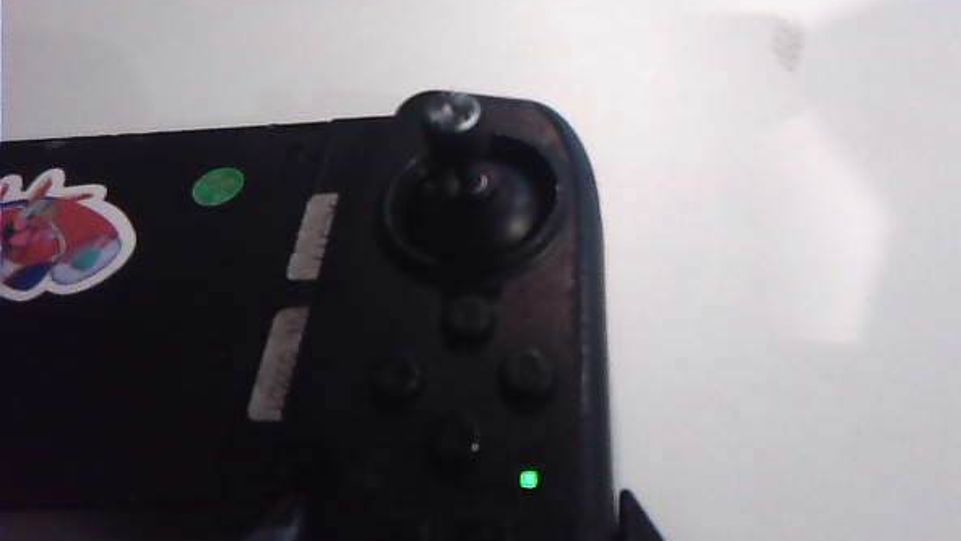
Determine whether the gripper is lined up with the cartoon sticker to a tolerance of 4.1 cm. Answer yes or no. no
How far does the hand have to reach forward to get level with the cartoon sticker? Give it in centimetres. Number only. 5.3
